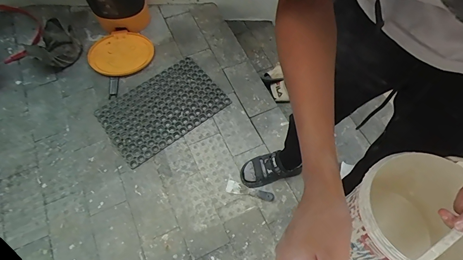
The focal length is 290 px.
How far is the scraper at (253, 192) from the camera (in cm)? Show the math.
Edge pixels: (226, 184), (274, 199)
True size ≈ 20.1 cm
Size in the image = √((274 − 226)² + (199 − 184)²) = 50 px
Depth = focal length × true size / size in the image = 290 × 20.1 / 50 = 116.6 cm
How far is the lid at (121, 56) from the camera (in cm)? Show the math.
Edge pixels: (87, 53), (154, 53)
True size ≈ 34.4 cm
Size in the image = 154 − 87 = 67 px
Depth = focal length × true size / size in the image = 290 × 34.4 / 67 = 148.9 cm
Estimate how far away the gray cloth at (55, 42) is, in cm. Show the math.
Edge pixels: (36, 58), (70, 25)
True size ≈ 23.9 cm
Size in the image = √((70 − 36)² + (58 − 25)²) = 47 px
Depth = focal length × true size / size in the image = 290 × 23.9 / 47 = 147.5 cm
